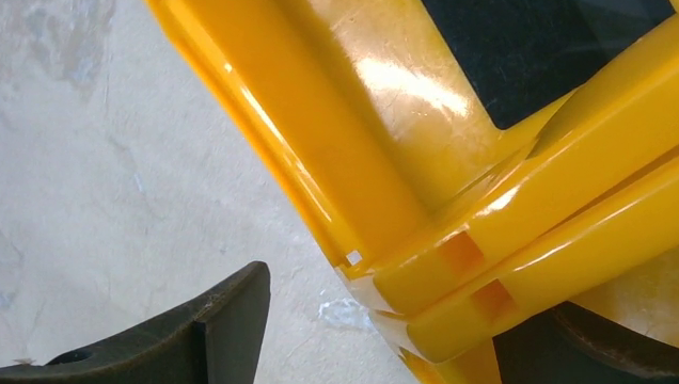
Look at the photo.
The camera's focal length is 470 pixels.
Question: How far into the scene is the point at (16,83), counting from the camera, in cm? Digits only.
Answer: 24.9

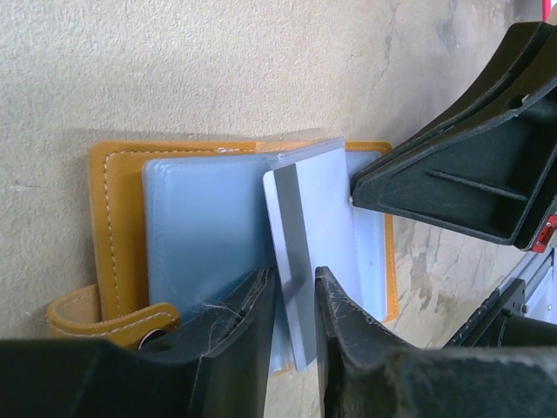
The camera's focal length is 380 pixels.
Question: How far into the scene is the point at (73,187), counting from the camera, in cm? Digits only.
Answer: 10.9

